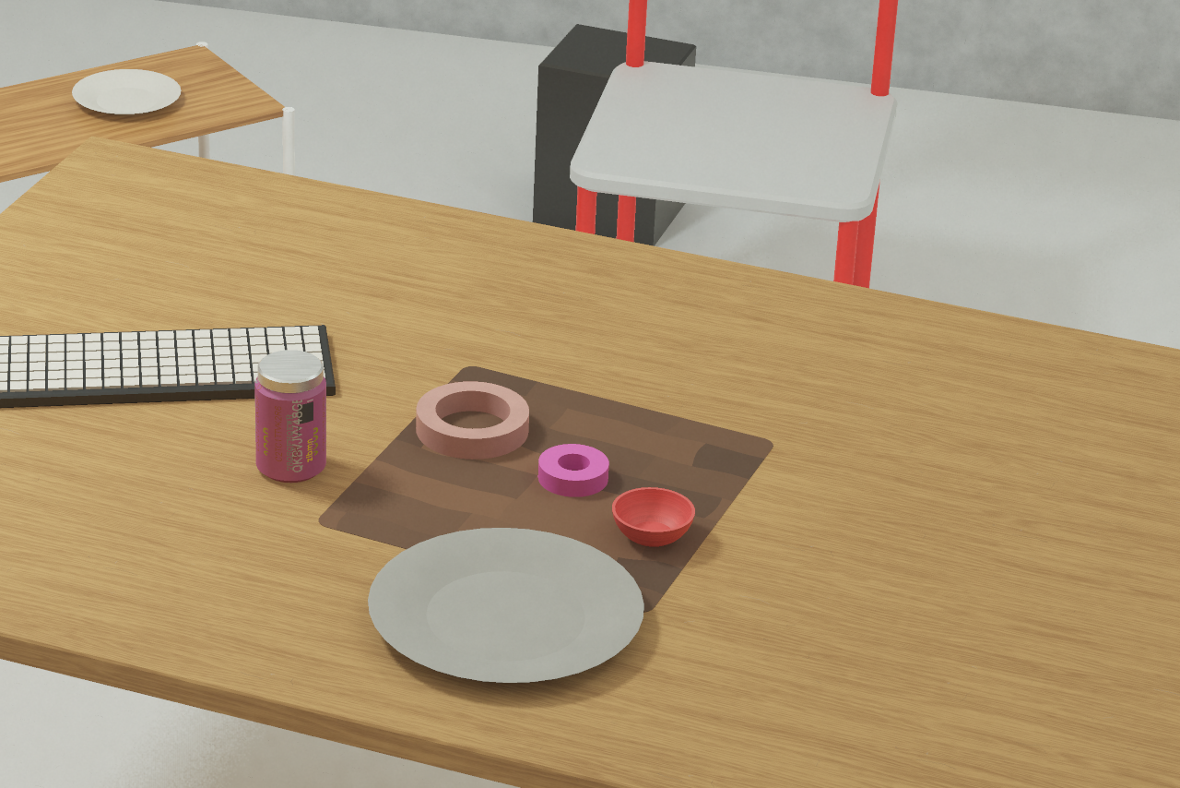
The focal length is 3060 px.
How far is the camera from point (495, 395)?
312.9 centimetres

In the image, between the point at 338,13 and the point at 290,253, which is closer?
the point at 290,253

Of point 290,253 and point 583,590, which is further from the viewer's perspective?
point 290,253

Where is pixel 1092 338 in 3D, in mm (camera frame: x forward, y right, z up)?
(3341, 549, 61)

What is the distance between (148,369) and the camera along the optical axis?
3158mm

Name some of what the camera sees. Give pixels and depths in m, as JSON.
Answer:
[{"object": "plate", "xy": [505, 604], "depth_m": 2.835}, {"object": "keyboard", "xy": [147, 364], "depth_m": 3.167}]

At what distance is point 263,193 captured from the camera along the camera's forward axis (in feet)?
11.673

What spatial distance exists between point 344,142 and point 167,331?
2304 mm

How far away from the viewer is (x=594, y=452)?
304.9 cm

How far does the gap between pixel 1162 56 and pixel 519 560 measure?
10.204 feet

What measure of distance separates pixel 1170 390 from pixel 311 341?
0.911m

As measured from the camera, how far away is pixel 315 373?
2.966 meters

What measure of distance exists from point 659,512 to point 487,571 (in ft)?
0.640

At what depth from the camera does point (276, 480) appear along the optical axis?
301.1 cm

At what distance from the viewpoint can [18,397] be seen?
3107mm

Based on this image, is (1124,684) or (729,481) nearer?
(1124,684)

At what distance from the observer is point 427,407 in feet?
10.175

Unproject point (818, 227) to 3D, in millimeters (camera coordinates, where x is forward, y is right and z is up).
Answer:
(5290, 394, 287)
